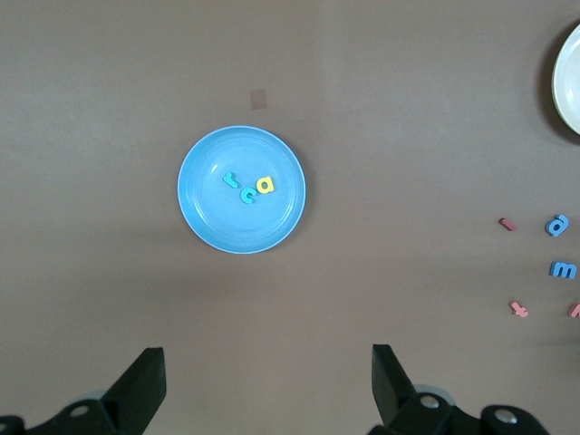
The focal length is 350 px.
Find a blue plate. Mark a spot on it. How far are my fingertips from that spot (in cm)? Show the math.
Where the fingertips would meet: at (270, 354), depth ~ 16.4 cm
Blue plate: at (207, 217), depth ~ 56.3 cm
Ahead = object depth - fingertip depth = 56.3 - 16.4 = 39.9 cm
Right of the fingertips ~ -12.6 cm
Down from the fingertips ~ -6.8 cm
Distance = sqrt(ahead**2 + right**2 + down**2) = sqrt(39.9**2 + (-12.6)**2 + (-6.8)**2) = 42.4 cm
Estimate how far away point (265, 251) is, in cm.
58.0
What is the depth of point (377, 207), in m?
0.57
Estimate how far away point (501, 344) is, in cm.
60.1
